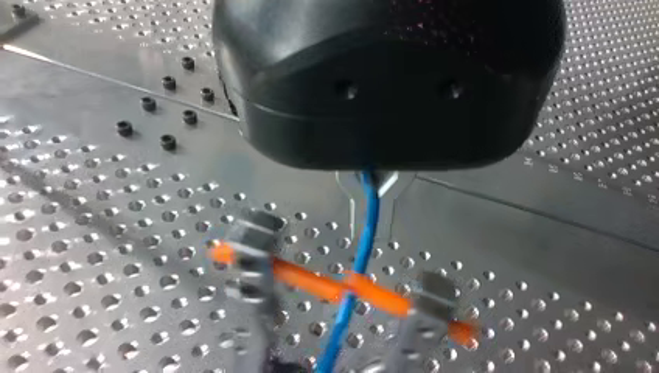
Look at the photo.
Let me know the depth of pixel x=300, y=237. (in millimeters) Use a full sentence.

Seen from the camera, pixel x=300, y=237 lies at a depth of 281 millimetres.

the depth at pixel x=163, y=87, in millimeters? Use a full sentence.

Pixel x=163, y=87 sits 352 millimetres from the camera.

Between pixel x=90, y=114 and pixel x=17, y=291, which is at greater depth? Use a full sentence.

Between pixel x=90, y=114 and pixel x=17, y=291, the greater distance from the camera belongs to pixel x=90, y=114.

How far off is pixel x=509, y=184 from whoever took this picture, in millimeters? Use a full sentence.

Pixel x=509, y=184 is at a depth of 348 millimetres.

Tell me the distance between pixel x=148, y=227 and pixel x=509, y=184. (in millimeters) Use a full sentence.

Going straight from pixel x=148, y=227 to pixel x=509, y=184 covers 249 millimetres.

